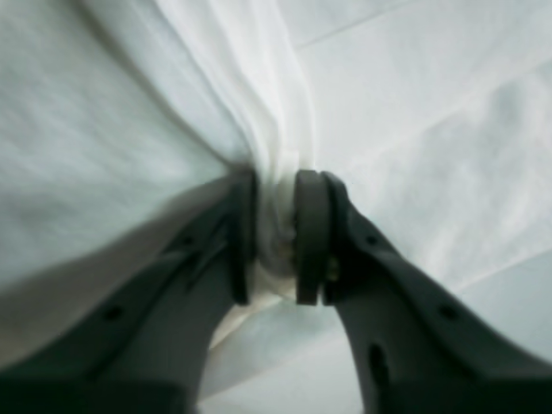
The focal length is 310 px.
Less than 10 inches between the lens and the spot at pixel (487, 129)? Yes.
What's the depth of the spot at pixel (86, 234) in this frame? 5.2 inches.
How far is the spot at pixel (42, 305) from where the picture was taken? 5.5 inches.
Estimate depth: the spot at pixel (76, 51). 4.6 inches.
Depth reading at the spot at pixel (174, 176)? 5.0 inches.
